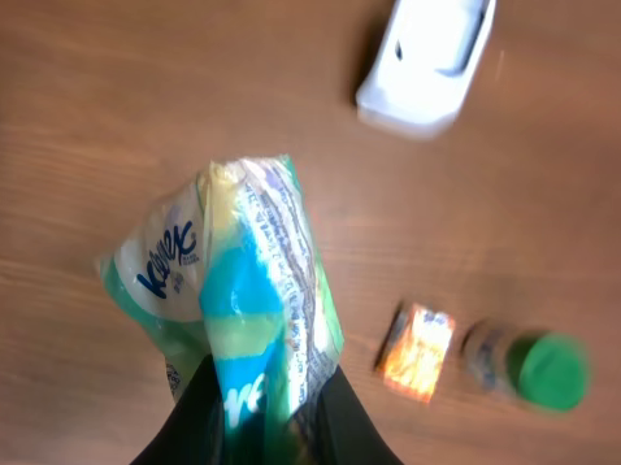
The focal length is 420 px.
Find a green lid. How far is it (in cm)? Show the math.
Pixel: (547, 366)
Opposite edges: (508, 371), (587, 371)
Size in the image = 587 - 508 = 79 px
True size: about 7.0 cm
Depth = focal length * true size / size in the image = 420 * 7.0 / 79 = 37.2 cm
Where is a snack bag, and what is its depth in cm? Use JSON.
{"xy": [212, 276], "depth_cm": 8.1}
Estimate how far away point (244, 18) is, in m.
0.426
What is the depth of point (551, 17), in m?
0.490
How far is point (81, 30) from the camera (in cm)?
39.6
